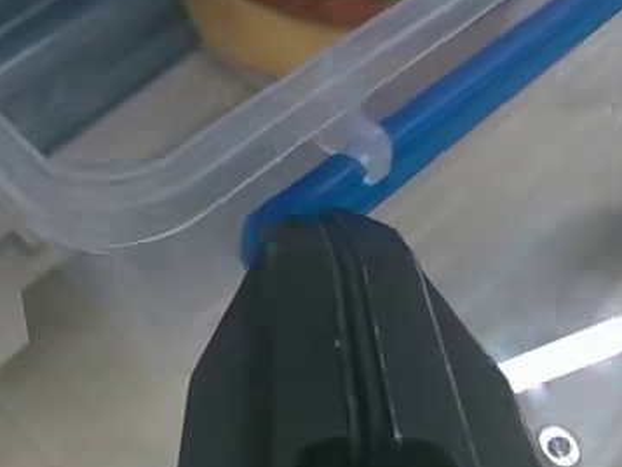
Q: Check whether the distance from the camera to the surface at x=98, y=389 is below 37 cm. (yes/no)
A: yes
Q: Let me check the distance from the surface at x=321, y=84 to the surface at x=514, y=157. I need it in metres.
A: 0.119
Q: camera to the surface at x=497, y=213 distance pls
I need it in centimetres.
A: 19.5
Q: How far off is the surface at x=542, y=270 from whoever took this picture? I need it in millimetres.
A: 185
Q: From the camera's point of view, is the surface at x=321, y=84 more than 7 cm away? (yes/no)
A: yes
